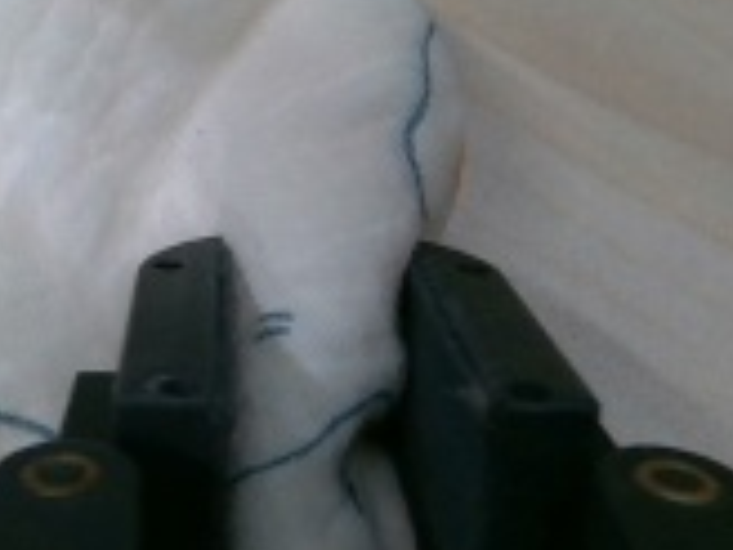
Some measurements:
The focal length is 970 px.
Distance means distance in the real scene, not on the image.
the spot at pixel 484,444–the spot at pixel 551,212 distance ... 52 mm
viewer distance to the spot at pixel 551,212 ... 122 mm
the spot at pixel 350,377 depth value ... 86 mm
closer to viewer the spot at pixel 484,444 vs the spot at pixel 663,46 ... the spot at pixel 484,444
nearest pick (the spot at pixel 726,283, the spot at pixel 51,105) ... the spot at pixel 51,105
